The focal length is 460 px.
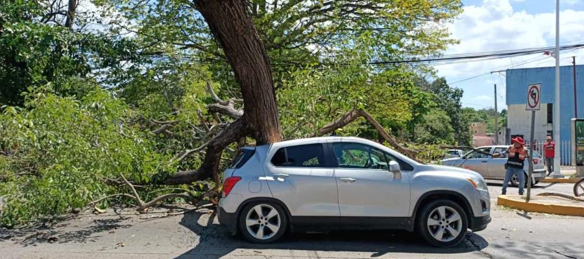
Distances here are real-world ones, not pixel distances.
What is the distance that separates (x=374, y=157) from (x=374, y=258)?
157 cm

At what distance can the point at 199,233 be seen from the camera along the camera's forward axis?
24.7ft

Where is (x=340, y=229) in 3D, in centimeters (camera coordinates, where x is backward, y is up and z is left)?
(-671, -145, -71)

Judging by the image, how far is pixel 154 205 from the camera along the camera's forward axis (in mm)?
9461

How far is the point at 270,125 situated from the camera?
335 inches

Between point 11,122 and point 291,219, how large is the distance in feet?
14.7

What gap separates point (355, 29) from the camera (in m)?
16.4

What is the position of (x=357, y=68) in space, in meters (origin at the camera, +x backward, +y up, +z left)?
(-9.44, 1.23, -1.32)

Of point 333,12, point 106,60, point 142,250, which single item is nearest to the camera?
point 142,250

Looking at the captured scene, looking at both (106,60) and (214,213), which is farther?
(106,60)

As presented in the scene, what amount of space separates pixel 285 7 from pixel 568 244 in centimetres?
1255

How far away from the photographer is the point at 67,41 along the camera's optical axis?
39.6ft

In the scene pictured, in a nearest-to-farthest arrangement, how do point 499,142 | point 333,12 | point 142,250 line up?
point 142,250 < point 333,12 < point 499,142

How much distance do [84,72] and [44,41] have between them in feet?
6.28

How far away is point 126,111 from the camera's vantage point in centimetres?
793

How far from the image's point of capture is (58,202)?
7438 mm

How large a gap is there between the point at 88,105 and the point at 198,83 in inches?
127

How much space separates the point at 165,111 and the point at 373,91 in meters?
6.03

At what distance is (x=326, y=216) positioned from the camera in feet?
21.8

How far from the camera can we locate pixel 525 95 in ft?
108

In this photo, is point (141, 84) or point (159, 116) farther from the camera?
point (141, 84)

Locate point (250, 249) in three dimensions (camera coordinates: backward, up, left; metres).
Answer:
(-6.45, -1.67, 0.58)

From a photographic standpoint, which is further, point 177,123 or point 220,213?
point 177,123
